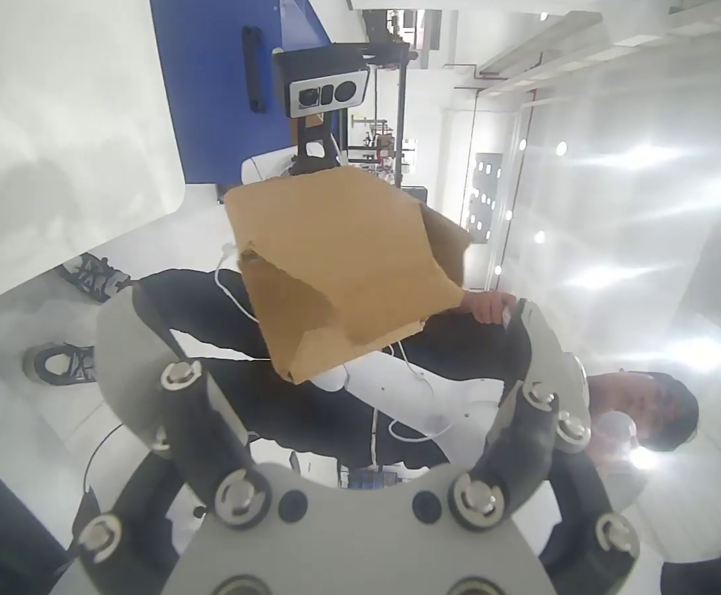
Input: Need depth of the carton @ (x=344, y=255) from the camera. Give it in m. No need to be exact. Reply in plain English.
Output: 0.11 m.
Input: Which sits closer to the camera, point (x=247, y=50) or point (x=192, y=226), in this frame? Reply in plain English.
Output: Point (x=247, y=50) is closest.
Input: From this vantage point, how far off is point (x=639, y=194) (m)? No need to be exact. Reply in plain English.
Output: Around 4.21 m.
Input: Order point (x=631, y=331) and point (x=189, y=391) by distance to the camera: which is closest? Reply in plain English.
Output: Point (x=189, y=391) is closest.
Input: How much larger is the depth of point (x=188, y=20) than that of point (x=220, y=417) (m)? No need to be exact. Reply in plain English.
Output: Looks like 0.44 m.
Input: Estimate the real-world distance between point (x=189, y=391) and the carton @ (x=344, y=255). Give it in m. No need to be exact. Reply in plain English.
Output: About 0.06 m apart.
